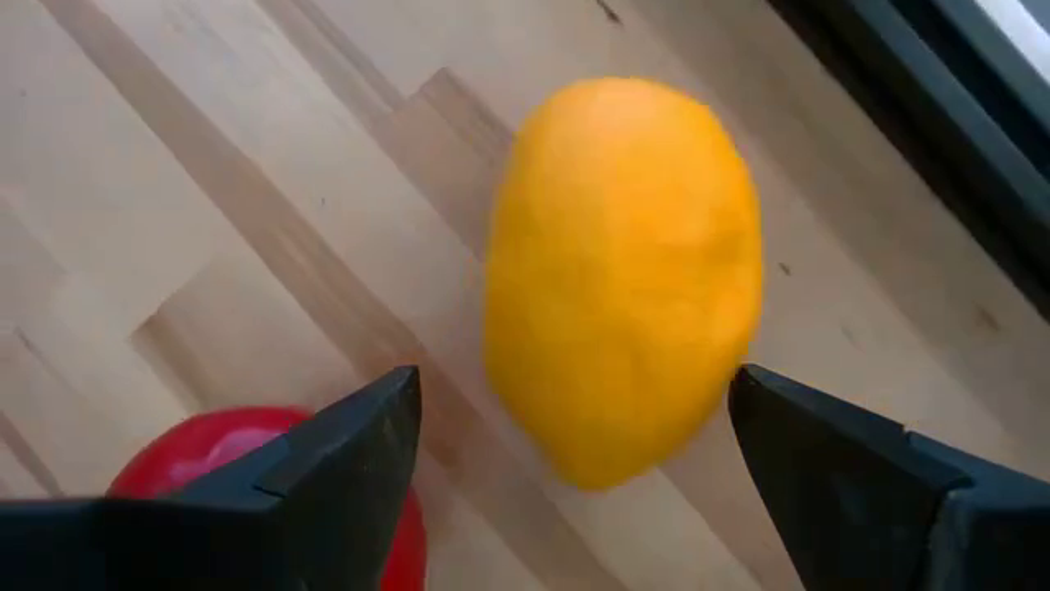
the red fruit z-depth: 0.10 m
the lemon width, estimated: 0.05 m
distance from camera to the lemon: 0.10 m
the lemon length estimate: 0.08 m
